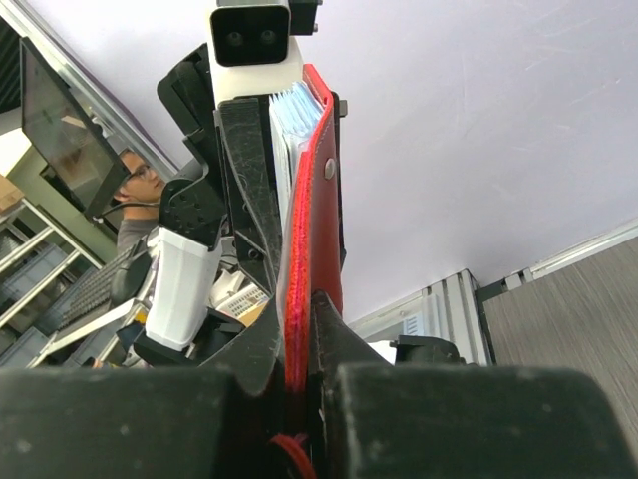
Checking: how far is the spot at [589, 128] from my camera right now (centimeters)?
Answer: It's 60.3 cm away.
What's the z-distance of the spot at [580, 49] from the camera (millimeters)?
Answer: 553 mm.
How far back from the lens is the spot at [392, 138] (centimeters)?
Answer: The depth is 65.4 cm.
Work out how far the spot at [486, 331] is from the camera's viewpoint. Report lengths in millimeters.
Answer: 629 mm.
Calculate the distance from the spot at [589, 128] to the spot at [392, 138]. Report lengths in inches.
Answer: It's about 10.6 in.
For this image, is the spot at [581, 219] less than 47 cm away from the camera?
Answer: no
